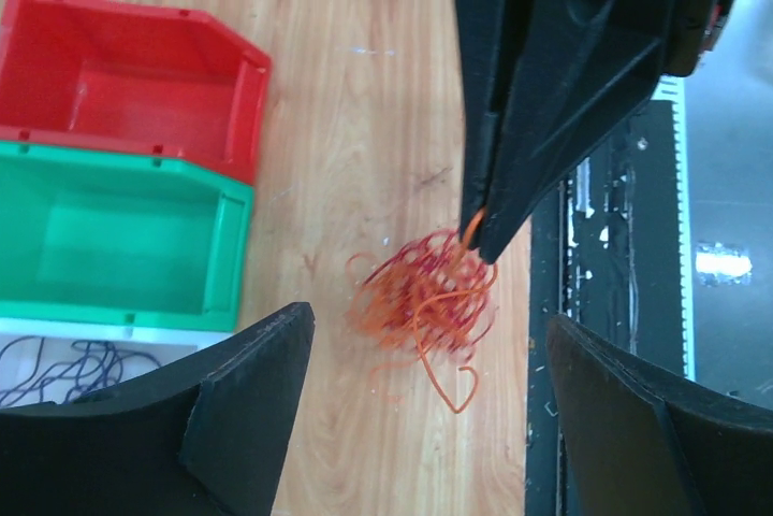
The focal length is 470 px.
### left or right to line up w/ the red plastic bin at (119, 77)?
1: left 2: right
1

### distance from fingertips to the green plastic bin at (107, 233)?
1: 37 centimeters 2: 58 centimeters 3: 92 centimeters 4: 23 centimeters
1

### How far to go forward till I'm level with the red plastic bin at (119, 77)?
1: 31 centimeters 2: 114 centimeters 3: 59 centimeters
1

